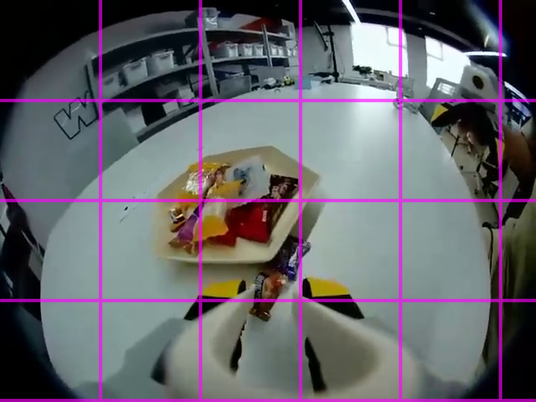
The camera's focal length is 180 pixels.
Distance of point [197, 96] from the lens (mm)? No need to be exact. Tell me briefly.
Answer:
2089 mm, roughly.
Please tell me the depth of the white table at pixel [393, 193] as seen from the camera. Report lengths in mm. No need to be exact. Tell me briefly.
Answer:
I'd say 202 mm.
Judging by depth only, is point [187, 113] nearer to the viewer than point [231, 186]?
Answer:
nope
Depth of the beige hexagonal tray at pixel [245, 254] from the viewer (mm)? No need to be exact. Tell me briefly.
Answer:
It's about 163 mm away.
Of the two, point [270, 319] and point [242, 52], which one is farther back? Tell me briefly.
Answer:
It's point [242, 52].
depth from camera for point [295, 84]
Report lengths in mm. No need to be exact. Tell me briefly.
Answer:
Roughly 1020 mm from the viewpoint.
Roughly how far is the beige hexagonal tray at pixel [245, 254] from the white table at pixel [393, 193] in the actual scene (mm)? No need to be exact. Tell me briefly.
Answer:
Looks like 208 mm.
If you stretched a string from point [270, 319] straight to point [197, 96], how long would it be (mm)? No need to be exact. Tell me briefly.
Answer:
About 2781 mm apart.
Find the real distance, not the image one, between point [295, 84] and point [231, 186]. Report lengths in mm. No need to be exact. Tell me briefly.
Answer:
I get 1175 mm.
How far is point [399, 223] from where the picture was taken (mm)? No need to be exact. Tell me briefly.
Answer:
It's roughly 165 mm from the lens.
